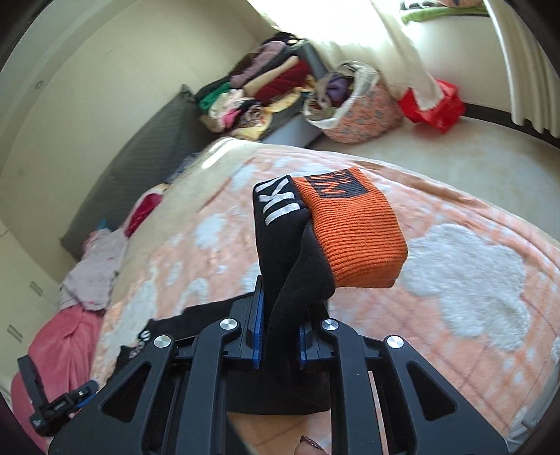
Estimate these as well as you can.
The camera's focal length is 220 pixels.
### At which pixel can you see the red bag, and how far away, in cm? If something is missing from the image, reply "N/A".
434,105, 76.9 centimetres

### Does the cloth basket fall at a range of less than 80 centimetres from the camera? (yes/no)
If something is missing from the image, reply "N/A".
No

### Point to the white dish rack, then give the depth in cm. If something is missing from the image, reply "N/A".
N/A

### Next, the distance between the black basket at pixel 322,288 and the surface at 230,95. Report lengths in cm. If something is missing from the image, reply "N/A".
N/A

